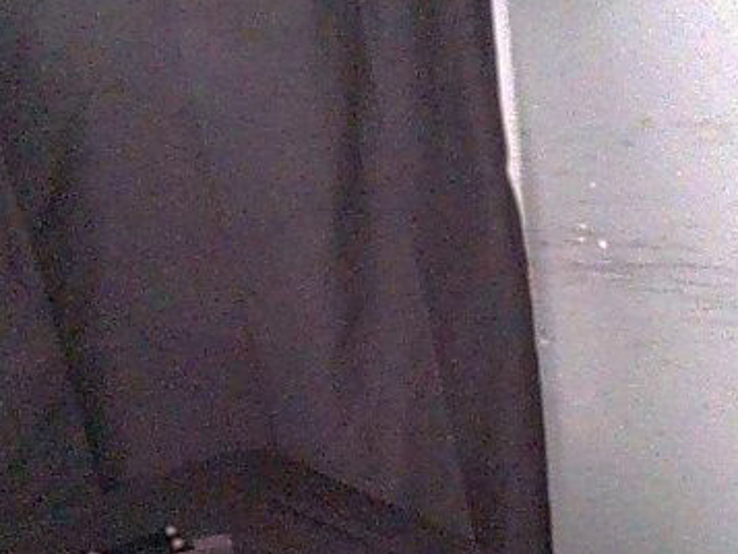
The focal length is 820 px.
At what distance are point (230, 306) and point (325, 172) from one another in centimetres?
17.0

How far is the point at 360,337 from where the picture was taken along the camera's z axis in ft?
2.942

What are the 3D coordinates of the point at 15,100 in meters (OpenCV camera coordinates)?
(-0.309, -0.153, 0.724)

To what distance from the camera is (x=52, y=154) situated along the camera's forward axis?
0.746 metres

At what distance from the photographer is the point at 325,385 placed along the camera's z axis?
2.945ft

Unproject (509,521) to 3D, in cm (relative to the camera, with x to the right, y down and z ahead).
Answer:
(16.3, 28.5, 92.2)

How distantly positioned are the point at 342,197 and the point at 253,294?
0.451ft

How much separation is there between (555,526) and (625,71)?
1.712 ft

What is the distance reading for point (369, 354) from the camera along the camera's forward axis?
2.958 ft

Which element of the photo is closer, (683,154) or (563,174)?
(683,154)

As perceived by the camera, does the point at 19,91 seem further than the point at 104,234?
No

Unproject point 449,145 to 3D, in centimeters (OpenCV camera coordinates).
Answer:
(8.4, -13.5, 86.6)

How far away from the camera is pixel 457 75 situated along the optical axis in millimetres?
854

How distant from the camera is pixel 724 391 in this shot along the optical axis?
0.756 meters

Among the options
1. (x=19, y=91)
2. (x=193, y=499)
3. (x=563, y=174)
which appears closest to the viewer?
(x=19, y=91)

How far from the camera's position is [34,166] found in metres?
0.739

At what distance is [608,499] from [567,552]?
109 millimetres

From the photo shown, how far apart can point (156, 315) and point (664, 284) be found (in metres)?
0.500

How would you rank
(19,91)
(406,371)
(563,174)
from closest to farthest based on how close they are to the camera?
(19,91) < (563,174) < (406,371)

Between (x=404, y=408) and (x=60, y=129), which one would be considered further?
(x=404, y=408)

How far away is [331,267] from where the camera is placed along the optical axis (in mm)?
874

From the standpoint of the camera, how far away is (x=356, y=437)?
0.913 m

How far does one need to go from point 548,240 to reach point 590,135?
0.401ft
